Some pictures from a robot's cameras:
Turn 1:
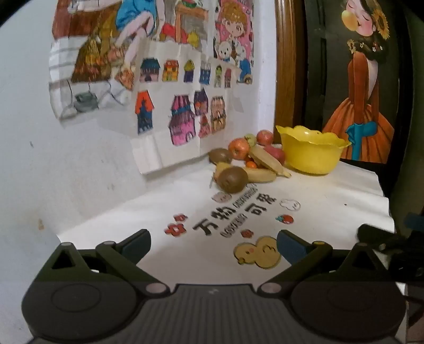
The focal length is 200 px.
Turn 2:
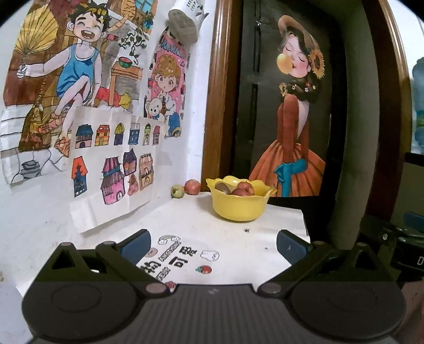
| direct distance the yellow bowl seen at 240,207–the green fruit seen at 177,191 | 11.5 inches |
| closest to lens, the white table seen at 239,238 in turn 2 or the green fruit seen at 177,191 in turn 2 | the white table |
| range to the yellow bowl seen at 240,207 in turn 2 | 21.4 inches |
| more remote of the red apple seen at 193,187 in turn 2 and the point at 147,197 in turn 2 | the red apple seen at 193,187 in turn 2 |
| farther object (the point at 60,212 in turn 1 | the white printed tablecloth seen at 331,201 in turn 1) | the white printed tablecloth seen at 331,201 in turn 1 |
